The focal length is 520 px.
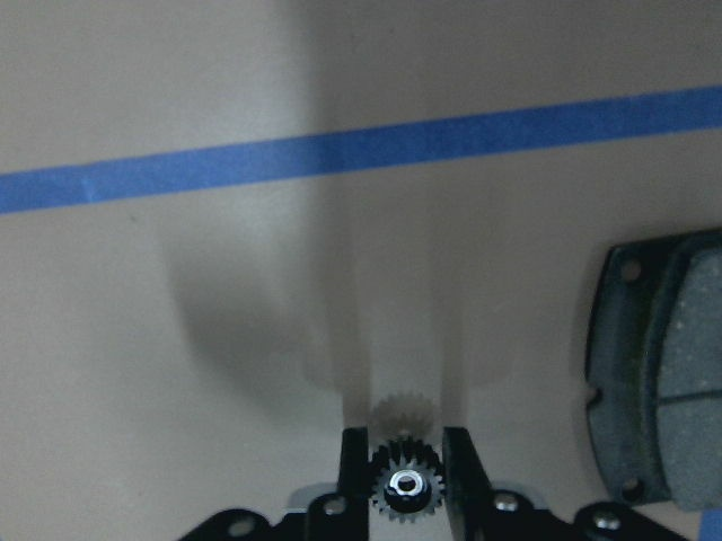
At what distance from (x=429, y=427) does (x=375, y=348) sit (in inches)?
1.27

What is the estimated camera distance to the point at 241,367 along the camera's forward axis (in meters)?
0.151

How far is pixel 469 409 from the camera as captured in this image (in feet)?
0.517

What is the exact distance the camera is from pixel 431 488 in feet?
0.492

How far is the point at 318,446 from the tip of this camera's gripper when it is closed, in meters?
0.027

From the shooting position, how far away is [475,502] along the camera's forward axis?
11.7 centimetres

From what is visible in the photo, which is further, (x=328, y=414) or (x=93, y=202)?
(x=328, y=414)

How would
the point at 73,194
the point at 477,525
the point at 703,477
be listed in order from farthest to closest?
1. the point at 703,477
2. the point at 73,194
3. the point at 477,525

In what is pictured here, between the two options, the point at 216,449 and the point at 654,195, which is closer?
the point at 654,195

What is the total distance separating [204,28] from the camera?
0.390 ft

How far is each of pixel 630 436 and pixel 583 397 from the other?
1.8 cm

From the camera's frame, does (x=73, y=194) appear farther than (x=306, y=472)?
No

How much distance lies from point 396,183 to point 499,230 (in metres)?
0.030

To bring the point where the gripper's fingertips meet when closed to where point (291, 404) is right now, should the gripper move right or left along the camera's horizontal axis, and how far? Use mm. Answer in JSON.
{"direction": "left", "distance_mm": 34}

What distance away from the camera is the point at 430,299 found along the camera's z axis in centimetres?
14.4

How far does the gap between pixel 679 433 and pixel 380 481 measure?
0.284ft

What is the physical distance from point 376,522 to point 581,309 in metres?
0.096

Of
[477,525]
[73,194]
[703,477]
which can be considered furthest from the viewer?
[703,477]

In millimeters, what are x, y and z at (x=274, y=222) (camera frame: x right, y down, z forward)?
(-23, -13, 135)

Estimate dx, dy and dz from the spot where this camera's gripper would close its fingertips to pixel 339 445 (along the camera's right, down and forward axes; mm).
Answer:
(-20, -4, 1)

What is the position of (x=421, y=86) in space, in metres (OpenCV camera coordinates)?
(0.014, -0.044, 0.124)

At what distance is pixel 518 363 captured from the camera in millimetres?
152

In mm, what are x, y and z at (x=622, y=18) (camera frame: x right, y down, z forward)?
(59, -58, 119)

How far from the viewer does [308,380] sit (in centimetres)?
15.3

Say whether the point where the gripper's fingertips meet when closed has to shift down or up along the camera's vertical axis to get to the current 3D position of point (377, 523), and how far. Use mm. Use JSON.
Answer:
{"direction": "down", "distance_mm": 26}

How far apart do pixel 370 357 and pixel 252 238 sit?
0.157 ft

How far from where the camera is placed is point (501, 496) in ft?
0.372
